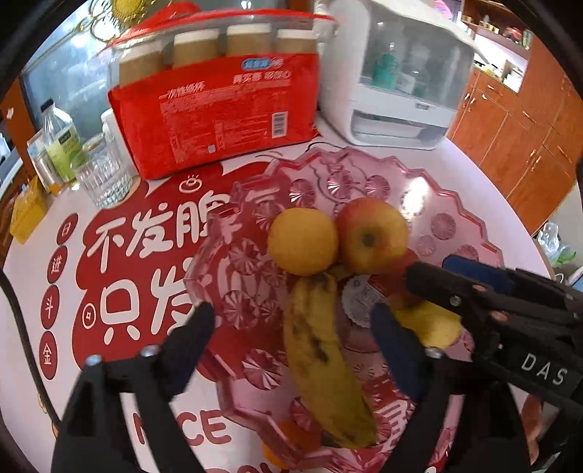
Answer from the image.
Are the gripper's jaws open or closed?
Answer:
Open
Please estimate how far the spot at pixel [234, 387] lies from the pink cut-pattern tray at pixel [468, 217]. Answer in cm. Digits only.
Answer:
25.8
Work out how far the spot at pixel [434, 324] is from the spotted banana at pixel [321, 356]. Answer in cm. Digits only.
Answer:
8.4
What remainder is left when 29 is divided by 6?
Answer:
Dividing 29 by 6 leaves a remainder of 5.
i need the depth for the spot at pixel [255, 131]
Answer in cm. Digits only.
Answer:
28.0
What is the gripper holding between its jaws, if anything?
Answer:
Nothing
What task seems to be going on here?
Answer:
Handling fruit at a dish
